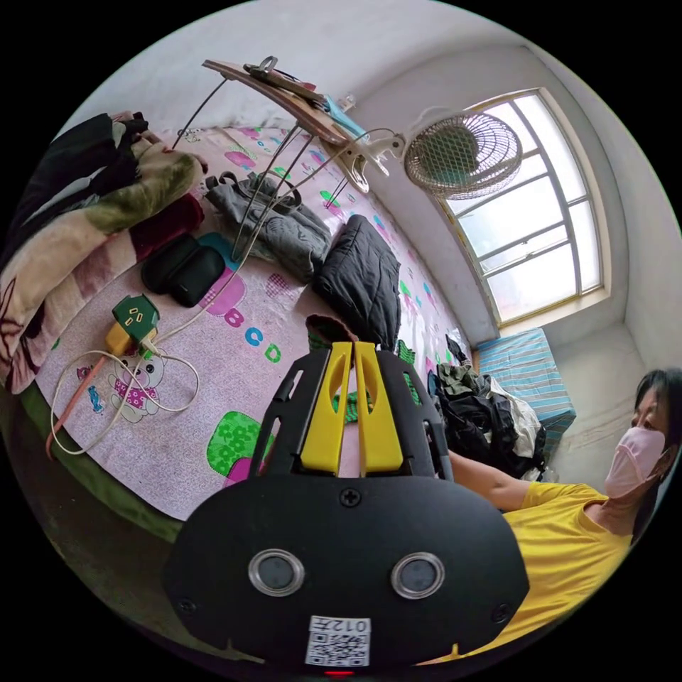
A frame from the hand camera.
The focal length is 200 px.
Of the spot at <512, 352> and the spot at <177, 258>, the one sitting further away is the spot at <512, 352>.
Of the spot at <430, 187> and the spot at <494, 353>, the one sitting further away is the spot at <494, 353>.
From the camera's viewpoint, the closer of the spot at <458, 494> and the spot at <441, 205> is the spot at <458, 494>.
